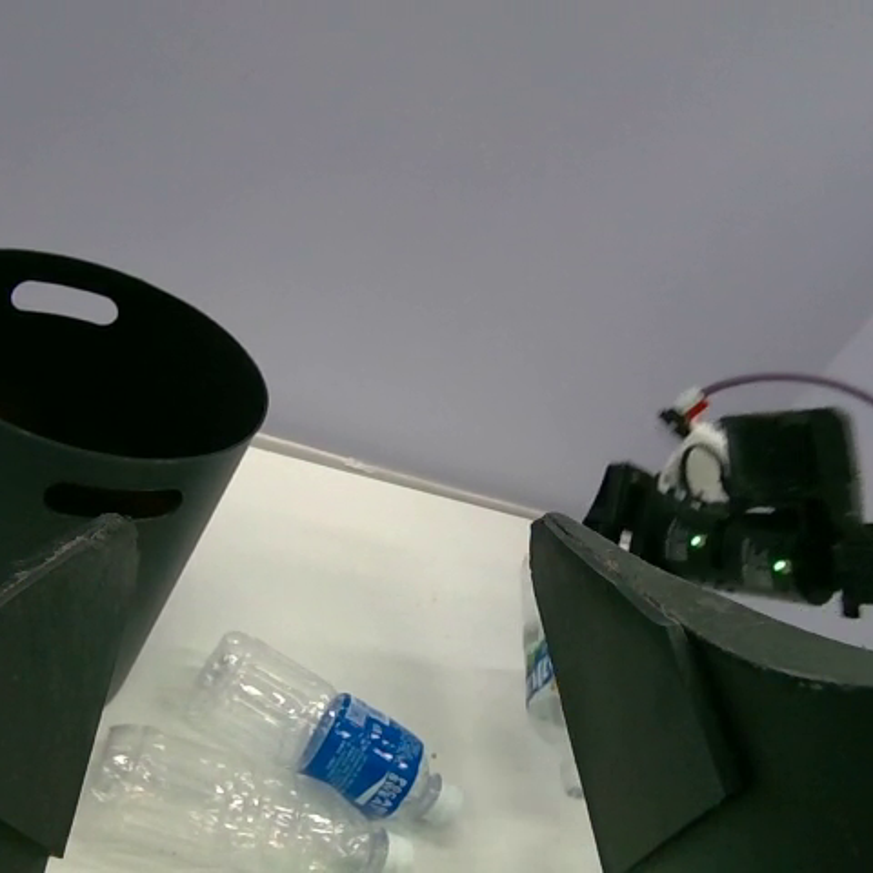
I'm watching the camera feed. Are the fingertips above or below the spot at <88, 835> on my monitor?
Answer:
The fingertips appear above the spot at <88, 835> in the picture.
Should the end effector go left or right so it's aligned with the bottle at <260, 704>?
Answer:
Left for the bottle at <260, 704>.
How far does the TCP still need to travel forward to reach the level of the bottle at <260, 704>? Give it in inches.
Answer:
Something like 4in.
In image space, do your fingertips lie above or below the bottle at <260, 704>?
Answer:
In the image, the fingertips are above the bottle at <260, 704>.
